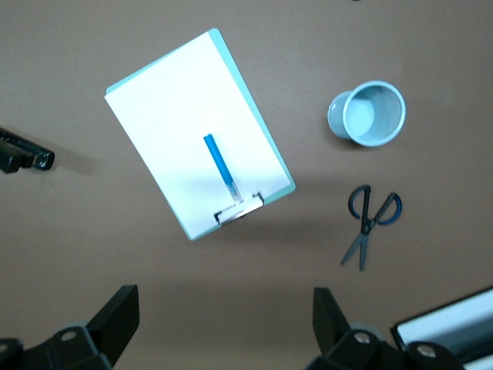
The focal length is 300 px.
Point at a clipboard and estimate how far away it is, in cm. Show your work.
Position in the image: (178, 101)
Endpoints: (159, 59), (238, 217)
Span in the image = √((238 - 159)² + (217 - 59)²) = 177 px
Real span ≈ 30.6 cm
Distance from the camera = focal length · real span / span in the image = 300 · 30.6 / 177 = 51.9 cm
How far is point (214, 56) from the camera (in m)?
0.502
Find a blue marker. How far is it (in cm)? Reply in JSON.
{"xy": [221, 165], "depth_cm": 52.2}
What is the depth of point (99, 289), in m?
0.584
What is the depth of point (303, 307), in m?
0.584
